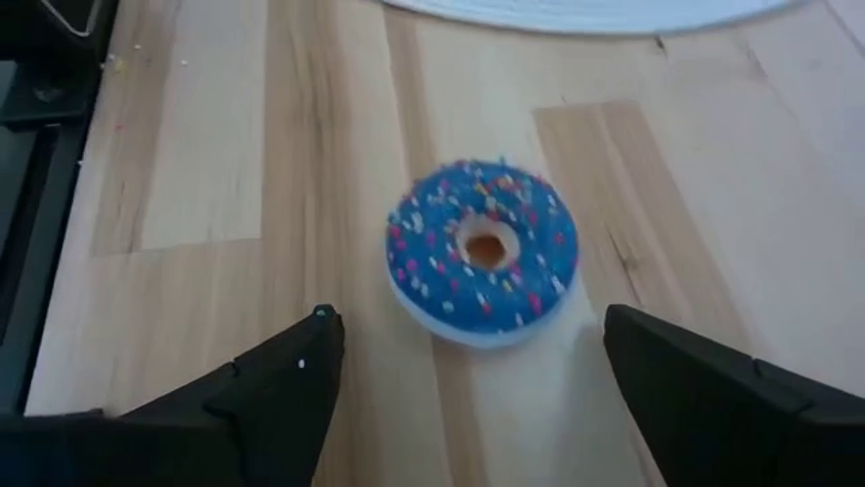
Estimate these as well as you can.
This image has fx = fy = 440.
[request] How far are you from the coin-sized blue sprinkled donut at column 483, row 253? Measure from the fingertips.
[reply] Approx. 1.8 cm
